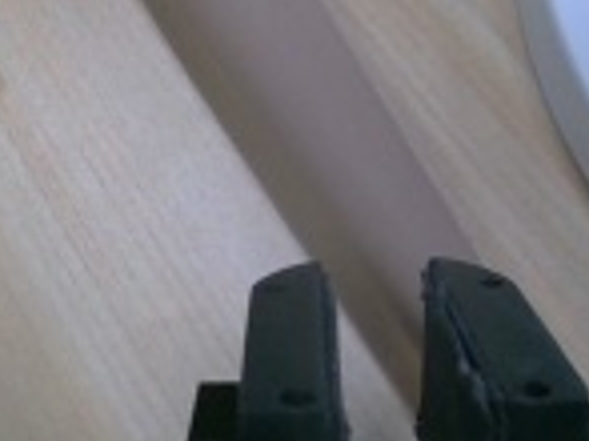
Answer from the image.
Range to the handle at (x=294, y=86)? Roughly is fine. 15 centimeters
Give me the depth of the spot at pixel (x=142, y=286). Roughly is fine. 14 centimeters
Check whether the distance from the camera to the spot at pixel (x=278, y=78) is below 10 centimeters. No
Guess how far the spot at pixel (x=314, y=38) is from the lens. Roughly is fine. 16 centimeters
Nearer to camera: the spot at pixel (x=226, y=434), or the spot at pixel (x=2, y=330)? The spot at pixel (x=226, y=434)
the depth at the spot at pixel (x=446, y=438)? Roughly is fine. 9 centimeters
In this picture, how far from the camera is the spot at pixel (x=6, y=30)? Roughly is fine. 16 centimeters
